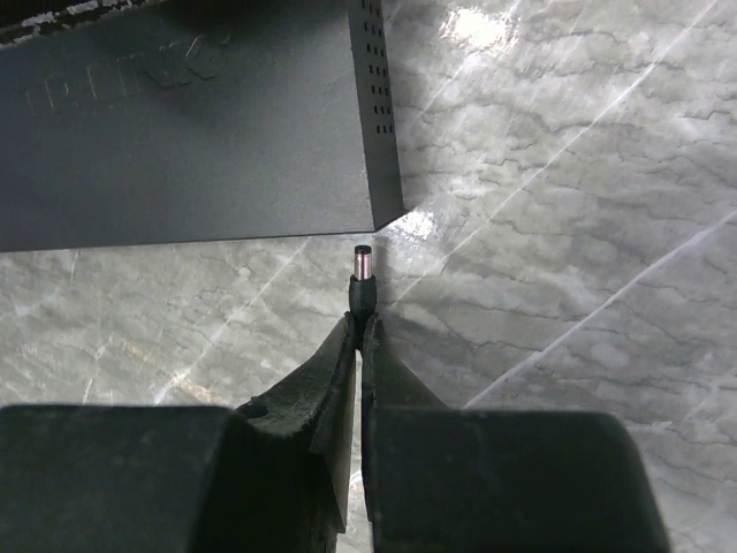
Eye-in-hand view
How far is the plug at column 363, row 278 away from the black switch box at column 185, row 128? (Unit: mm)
The segment joining the plug at column 363, row 278 and the black switch box at column 185, row 128 has a length of 66 mm.
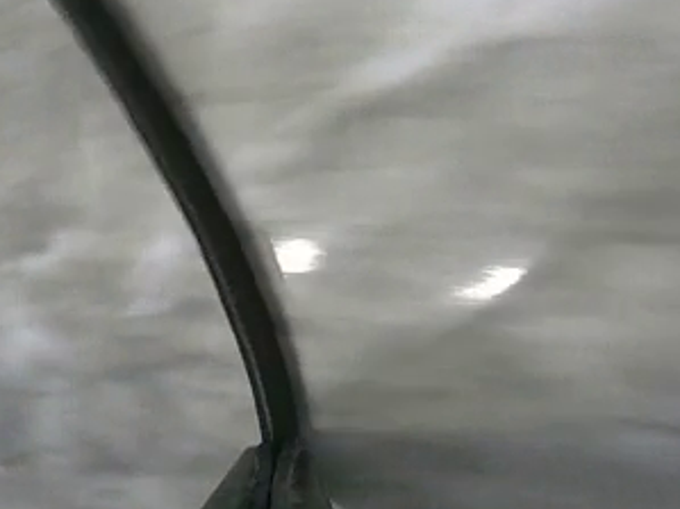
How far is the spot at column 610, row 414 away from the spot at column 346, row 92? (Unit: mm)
The segment joining the spot at column 610, row 414 and the spot at column 346, row 92 has a length of 56 mm.
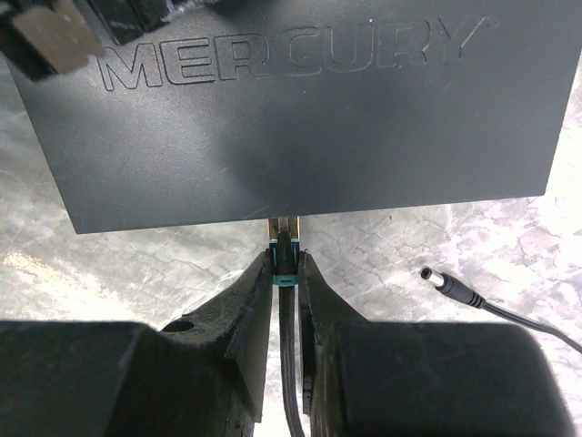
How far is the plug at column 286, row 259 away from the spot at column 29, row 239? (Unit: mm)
The segment joining the plug at column 286, row 259 and the spot at column 29, row 239 has a length of 110 mm.
